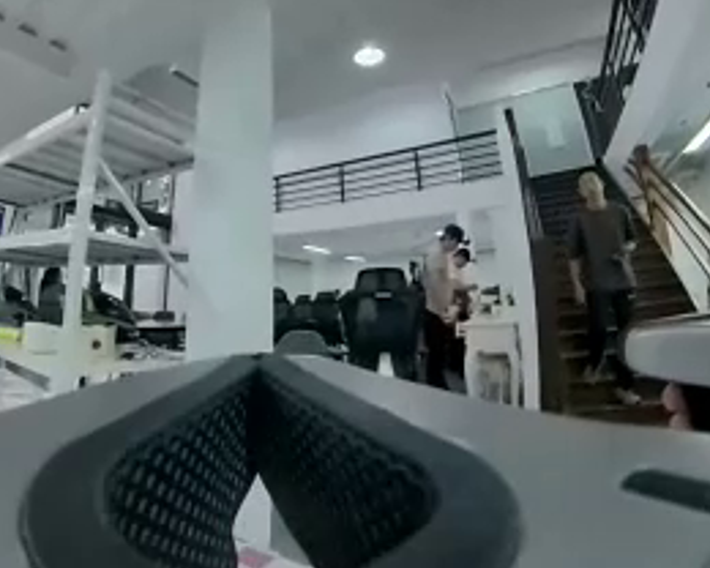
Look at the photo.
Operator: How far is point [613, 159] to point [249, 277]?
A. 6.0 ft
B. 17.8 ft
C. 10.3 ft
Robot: B
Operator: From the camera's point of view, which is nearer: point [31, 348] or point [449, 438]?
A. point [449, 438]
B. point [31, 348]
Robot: A
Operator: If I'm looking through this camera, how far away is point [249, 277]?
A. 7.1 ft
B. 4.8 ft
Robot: B
